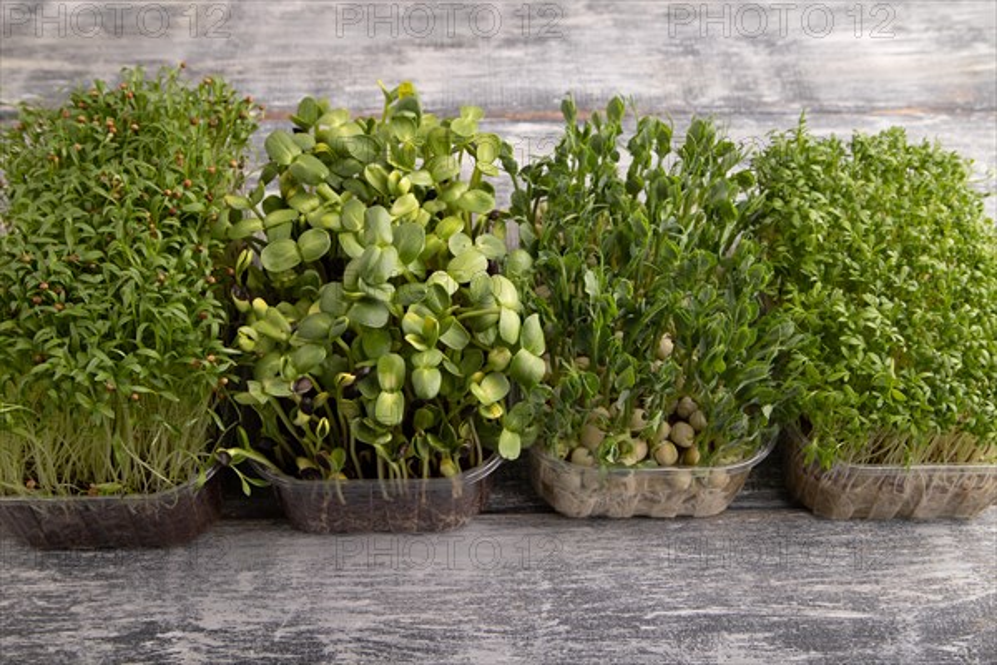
Now find how far the container rim near x=379, y=482 is from the plastic container near x=383, y=501.
1.4 cm

distance from camera to the container rim near x=379, y=482?
A: 118.9 cm
B: 72.2 cm
B

